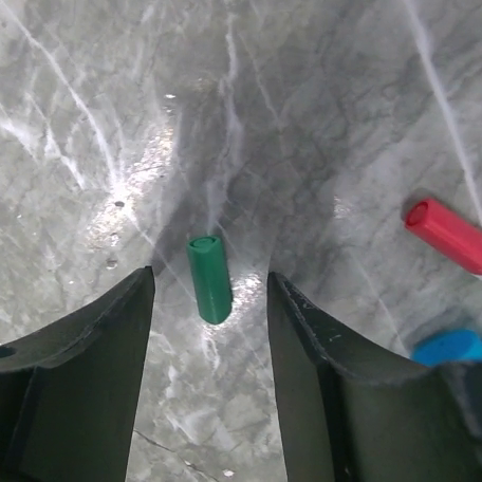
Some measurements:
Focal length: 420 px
the small green pen cap at x=205, y=254 camera depth (cm) = 14.2
estimated width of the small green pen cap at x=205, y=254 (cm) = 1.2
